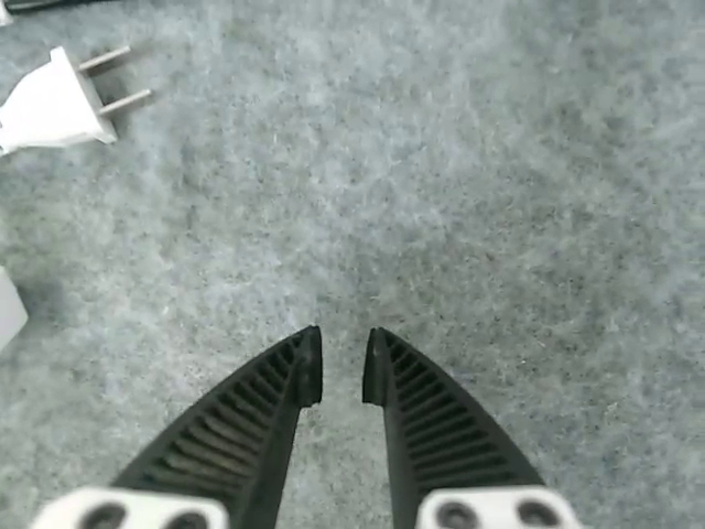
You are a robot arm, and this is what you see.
- Camera-to-pixel (454, 228) range? Answer in inches.
- 5.7 inches
- Does pixel (599, 509) sit beyond the 9.4 inches mark from the camera?
- No
- I want to know how far pixel (69, 444) is from the camera. Answer in inches.
- 5.8 inches
